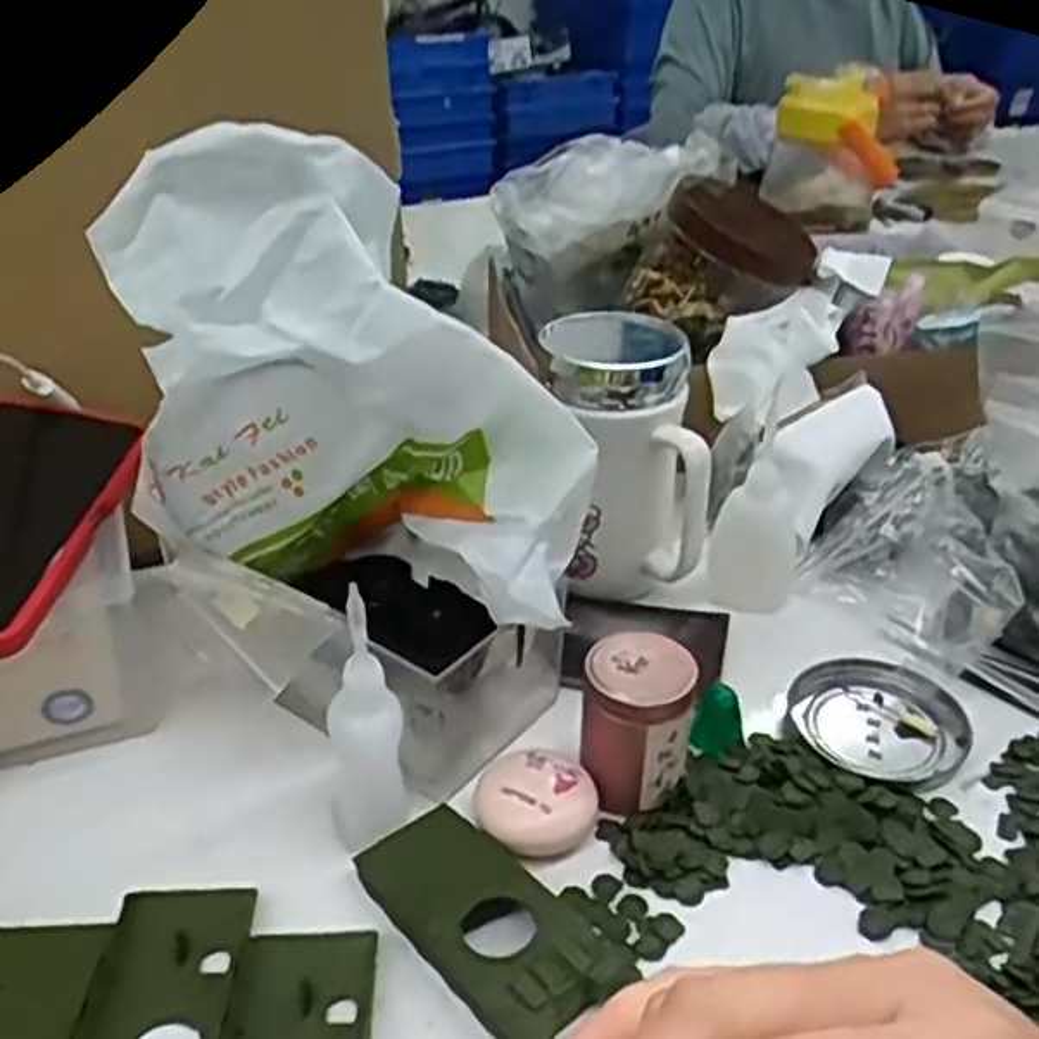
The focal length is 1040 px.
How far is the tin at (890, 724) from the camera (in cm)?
47.9
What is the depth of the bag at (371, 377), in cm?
41.5
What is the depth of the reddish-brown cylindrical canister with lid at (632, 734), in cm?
42.9
